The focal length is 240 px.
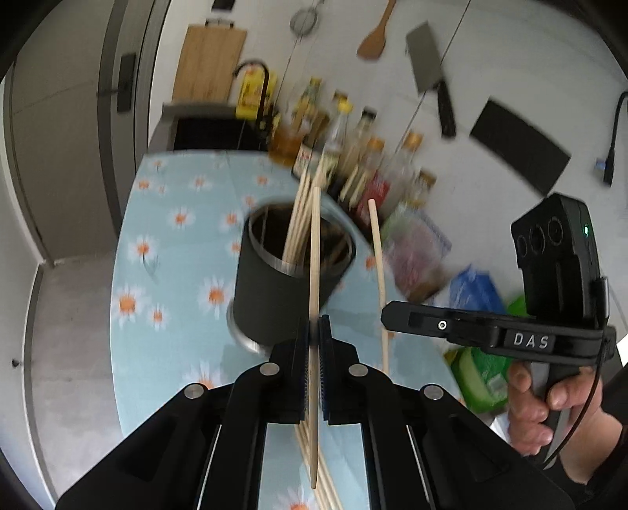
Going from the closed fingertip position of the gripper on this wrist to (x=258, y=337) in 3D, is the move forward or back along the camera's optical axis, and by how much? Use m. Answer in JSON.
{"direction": "forward", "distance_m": 0.139}

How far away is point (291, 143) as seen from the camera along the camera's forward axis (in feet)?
1.994

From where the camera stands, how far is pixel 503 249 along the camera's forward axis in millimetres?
308

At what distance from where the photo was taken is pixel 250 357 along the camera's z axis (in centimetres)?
28.0

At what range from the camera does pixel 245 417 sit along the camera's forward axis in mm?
56

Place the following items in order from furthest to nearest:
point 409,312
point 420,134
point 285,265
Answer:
point 420,134 > point 285,265 > point 409,312

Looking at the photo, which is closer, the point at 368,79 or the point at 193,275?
the point at 193,275

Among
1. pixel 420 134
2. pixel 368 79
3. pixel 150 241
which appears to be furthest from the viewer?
pixel 368 79

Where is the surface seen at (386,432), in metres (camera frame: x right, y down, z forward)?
(0.019, 0.045, 0.051)

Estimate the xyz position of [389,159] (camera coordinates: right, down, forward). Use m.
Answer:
(0.146, -0.206, 0.437)

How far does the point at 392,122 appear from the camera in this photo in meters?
0.461

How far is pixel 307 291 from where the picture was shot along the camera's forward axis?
20.2 centimetres

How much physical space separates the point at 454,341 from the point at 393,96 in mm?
543

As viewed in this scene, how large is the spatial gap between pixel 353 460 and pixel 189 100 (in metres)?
1.227

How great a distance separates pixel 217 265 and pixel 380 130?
45.8 centimetres

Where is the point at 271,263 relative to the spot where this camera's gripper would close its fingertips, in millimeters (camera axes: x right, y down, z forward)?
(-34, -34, 54)

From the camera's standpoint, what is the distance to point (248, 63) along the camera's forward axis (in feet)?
2.082

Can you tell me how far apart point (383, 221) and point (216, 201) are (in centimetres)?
34.9

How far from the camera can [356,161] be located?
19.85 inches

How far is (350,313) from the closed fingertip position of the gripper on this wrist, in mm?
260

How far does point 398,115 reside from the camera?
0.441m

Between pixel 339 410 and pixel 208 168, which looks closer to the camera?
pixel 339 410

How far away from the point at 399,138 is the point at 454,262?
286mm

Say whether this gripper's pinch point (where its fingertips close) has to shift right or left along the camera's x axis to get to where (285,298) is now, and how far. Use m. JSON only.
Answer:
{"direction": "left", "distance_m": 0.026}

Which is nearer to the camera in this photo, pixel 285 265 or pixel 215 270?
pixel 285 265

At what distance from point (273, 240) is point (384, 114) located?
17.28 inches

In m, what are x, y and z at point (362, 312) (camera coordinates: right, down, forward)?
(0.076, 0.083, 0.389)
